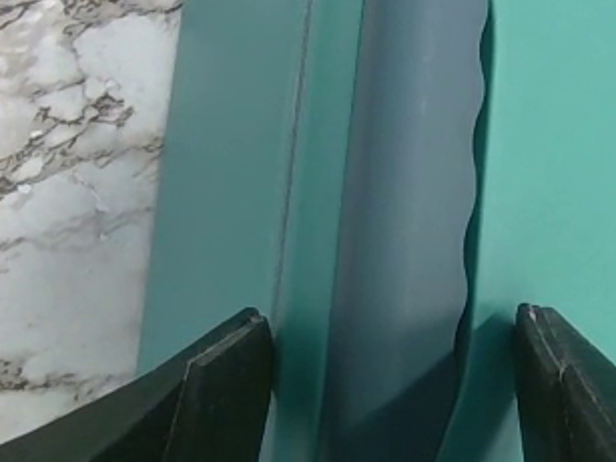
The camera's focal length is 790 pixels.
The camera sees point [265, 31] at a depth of 0.178 metres.
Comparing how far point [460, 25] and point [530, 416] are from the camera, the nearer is point [530, 416].
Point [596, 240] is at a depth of 0.154 metres.
